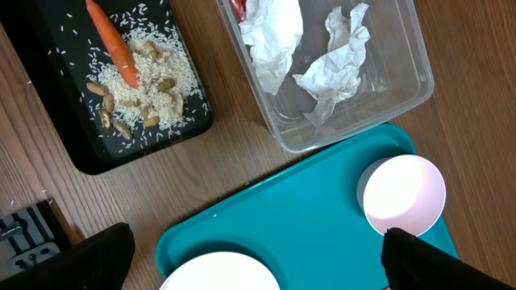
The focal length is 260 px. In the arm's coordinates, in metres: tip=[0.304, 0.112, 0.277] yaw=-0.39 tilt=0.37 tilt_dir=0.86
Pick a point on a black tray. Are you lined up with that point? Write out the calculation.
Black tray: at (33, 18)
Going straight down, the gripper lands at: (235, 148)
Error right in the image ~ -0.255 m
Error up in the image ~ 0.165 m
Image right, in the arm's axes = (cos(yaw), sin(yaw)) = (cos(-0.39), sin(-0.39)) = (0.925, -0.380)
Image up, in the arm's axes = (-sin(yaw), cos(yaw)) = (0.380, 0.925)
Move = error right * image right + error up * image up = -0.255 * (0.925, -0.380) + 0.165 * (0.380, 0.925) = (-0.173, 0.250) m
Target = tip + move = (0.304, 0.112) + (-0.173, 0.250) = (0.131, 0.362) m
Distance to move = sqrt((-0.173)**2 + 0.250**2) = 0.304 m
Lined up (within 0.02 m)? 0.304 >= 0.02, so no
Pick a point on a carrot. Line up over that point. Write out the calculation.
Carrot: at (118, 51)
Going straight down, the gripper lands at: (235, 148)
Error right in the image ~ -0.144 m
Error up in the image ~ 0.124 m
Image right, in the arm's axes = (cos(yaw), sin(yaw)) = (cos(-0.39), sin(-0.39)) = (0.925, -0.380)
Image up, in the arm's axes = (-sin(yaw), cos(yaw)) = (0.380, 0.925)
Move = error right * image right + error up * image up = -0.144 * (0.925, -0.380) + 0.124 * (0.380, 0.925) = (-0.086, 0.169) m
Target = tip + move = (0.304, 0.112) + (-0.086, 0.169) = (0.218, 0.281) m
Distance to move = sqrt((-0.086)**2 + 0.169**2) = 0.190 m
Lined up already (within 0.02 m)? 0.190 >= 0.02, so no
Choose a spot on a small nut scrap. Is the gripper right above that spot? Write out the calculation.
Small nut scrap: at (118, 126)
Going straight down, the gripper lands at: (235, 148)
Error right in the image ~ -0.156 m
Error up in the image ~ 0.031 m
Image right, in the arm's axes = (cos(yaw), sin(yaw)) = (cos(-0.39), sin(-0.39)) = (0.925, -0.380)
Image up, in the arm's axes = (-sin(yaw), cos(yaw)) = (0.380, 0.925)
Move = error right * image right + error up * image up = -0.156 * (0.925, -0.380) + 0.031 * (0.380, 0.925) = (-0.133, 0.088) m
Target = tip + move = (0.304, 0.112) + (-0.133, 0.088) = (0.171, 0.200) m
Distance to move = sqrt((-0.133)**2 + 0.088**2) = 0.159 m
Lined up (within 0.02 m)? 0.159 >= 0.02, so no
